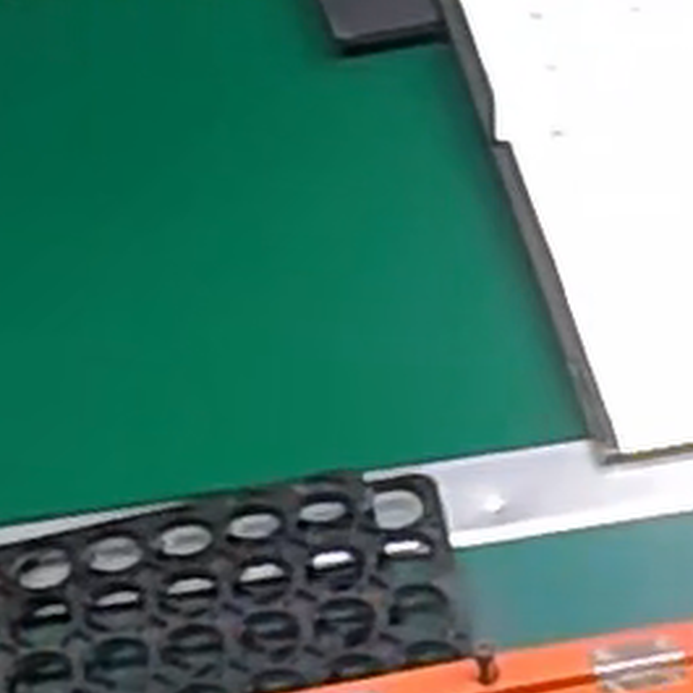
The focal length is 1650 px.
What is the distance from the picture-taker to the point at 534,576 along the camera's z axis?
53.2 cm

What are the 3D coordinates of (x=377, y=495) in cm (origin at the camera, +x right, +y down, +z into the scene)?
(1.1, 5.1, 56.1)

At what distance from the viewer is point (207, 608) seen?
0.533m

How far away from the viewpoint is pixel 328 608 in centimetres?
52.6

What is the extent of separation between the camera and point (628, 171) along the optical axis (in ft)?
2.273

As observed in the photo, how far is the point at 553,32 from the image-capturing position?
0.761 meters

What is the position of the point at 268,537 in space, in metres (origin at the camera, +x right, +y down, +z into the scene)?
(-0.026, 0.064, 0.553)

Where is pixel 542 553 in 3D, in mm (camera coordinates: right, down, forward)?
(65, 68, 540)

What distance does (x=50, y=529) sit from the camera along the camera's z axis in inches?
22.39

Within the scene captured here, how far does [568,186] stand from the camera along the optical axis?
0.690 m

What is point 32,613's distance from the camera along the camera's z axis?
539 millimetres

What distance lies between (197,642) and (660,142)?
1.035ft

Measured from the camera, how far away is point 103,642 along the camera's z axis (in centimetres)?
52.6
